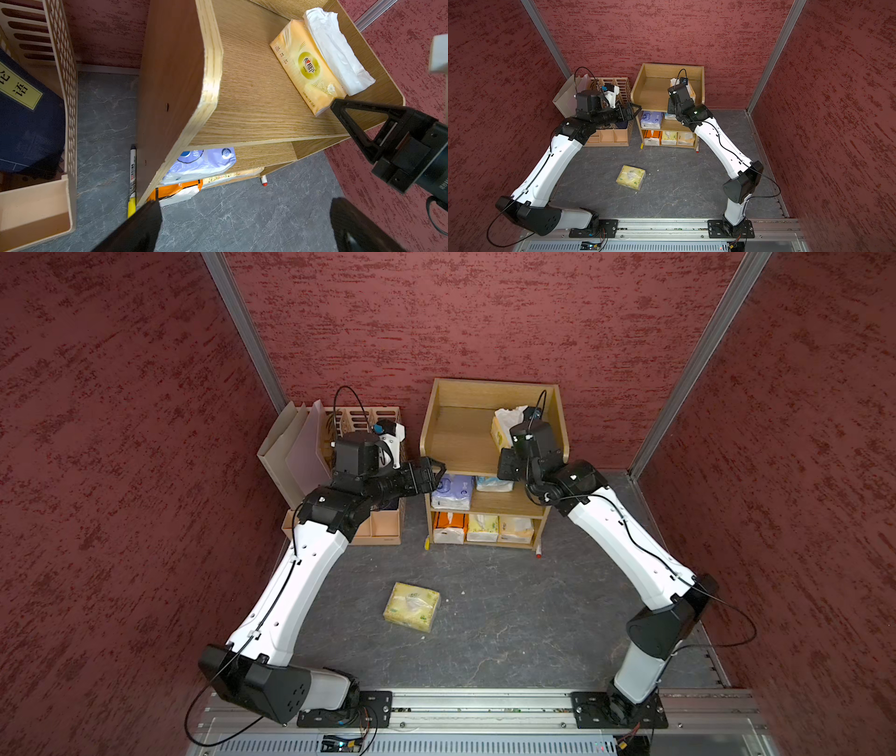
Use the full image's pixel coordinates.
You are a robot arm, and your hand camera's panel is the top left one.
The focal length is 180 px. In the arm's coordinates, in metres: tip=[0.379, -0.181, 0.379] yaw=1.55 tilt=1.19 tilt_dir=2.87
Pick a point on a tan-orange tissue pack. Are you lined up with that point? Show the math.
Tan-orange tissue pack: pixel (305, 69)
Going straight down, the gripper lands at: (149, 239)
Offset right in the picture ~ 0.105 m
Offset up in the picture ~ 0.174 m
Picture right, in the arm's axes = (cos(yaw), sin(yaw)) = (cos(1.55), sin(1.55)) = (0.021, 1.000)
Picture up, in the arm's axes = (-sin(yaw), cos(yaw)) = (-1.000, 0.021)
Move = offset right * picture right + offset up * picture up = 0.105 * (0.021, 1.000) + 0.174 * (-1.000, 0.021) = (-0.172, 0.109) m
Target = tip + move = (0.379, -0.181) + (-0.172, 0.109) = (0.207, -0.072) m
Distance to move = sqrt((-0.172)**2 + 0.109**2) = 0.204 m
Lined up (within 0.02 m)? 0.204 >= 0.02, so no
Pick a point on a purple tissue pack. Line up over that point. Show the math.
Purple tissue pack: pixel (202, 162)
Going straight down, the gripper lands at: (149, 239)
Offset right in the picture ~ 0.015 m
Offset up in the picture ~ 0.072 m
Picture right, in the arm's axes = (cos(yaw), sin(yaw)) = (cos(1.55), sin(1.55)) = (0.021, 1.000)
Picture up, in the arm's axes = (-sin(yaw), cos(yaw)) = (-1.000, 0.021)
Move = offset right * picture right + offset up * picture up = 0.015 * (0.021, 1.000) + 0.072 * (-1.000, 0.021) = (-0.072, 0.017) m
Target = tip + move = (0.379, -0.181) + (-0.072, 0.017) = (0.307, -0.164) m
Distance to move = sqrt((-0.072)**2 + 0.017**2) = 0.074 m
Lined up before the move (within 0.02 m)? 0.074 >= 0.02, so no
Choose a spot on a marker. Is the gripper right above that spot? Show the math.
Marker: pixel (132, 172)
Going straight down, the gripper lands at: (149, 239)
Offset right in the picture ~ -0.066 m
Offset up in the picture ~ 0.107 m
Picture right, in the arm's axes = (cos(yaw), sin(yaw)) = (cos(1.55), sin(1.55)) = (0.021, 1.000)
Picture up, in the arm's axes = (-sin(yaw), cos(yaw)) = (-1.000, 0.021)
Move = offset right * picture right + offset up * picture up = -0.066 * (0.021, 1.000) + 0.107 * (-1.000, 0.021) = (-0.108, -0.064) m
Target = tip + move = (0.379, -0.181) + (-0.108, -0.064) = (0.271, -0.245) m
Distance to move = sqrt((-0.108)**2 + (-0.064)**2) = 0.126 m
Lined up (within 0.02 m)? 0.126 >= 0.02, so no
